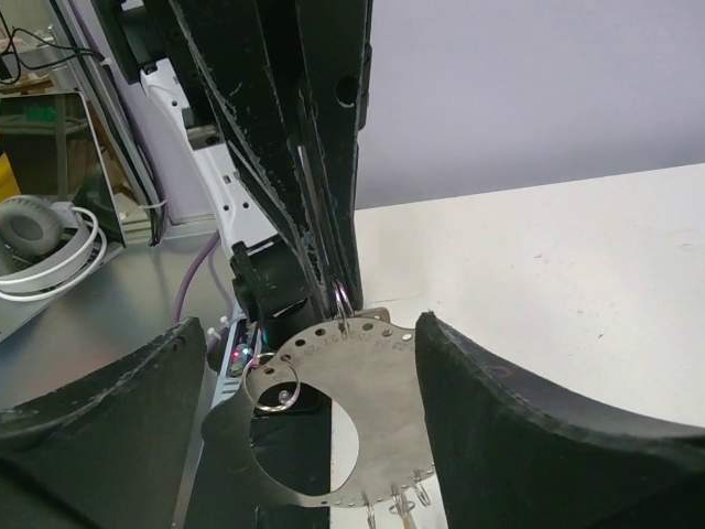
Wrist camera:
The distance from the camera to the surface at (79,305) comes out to 653 mm.
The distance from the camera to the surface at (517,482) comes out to 77 mm.
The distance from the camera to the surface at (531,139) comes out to 723 mm.
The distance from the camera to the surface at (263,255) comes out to 448 mm.
